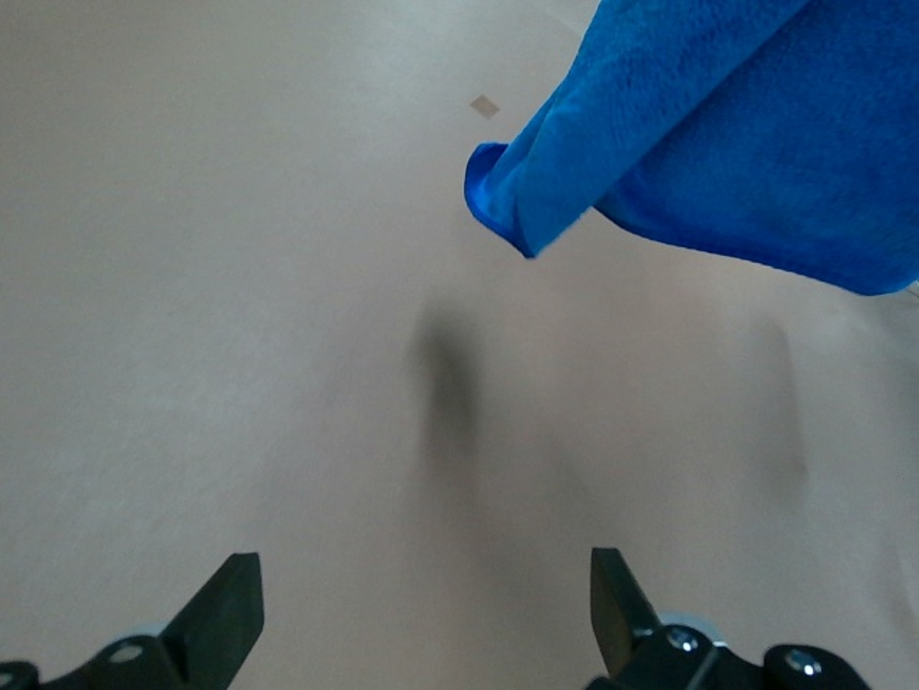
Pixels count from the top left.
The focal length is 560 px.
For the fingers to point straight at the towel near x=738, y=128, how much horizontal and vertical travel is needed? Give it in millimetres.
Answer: right 128 mm, then up 151 mm
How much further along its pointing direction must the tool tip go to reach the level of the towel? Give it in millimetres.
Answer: 86 mm
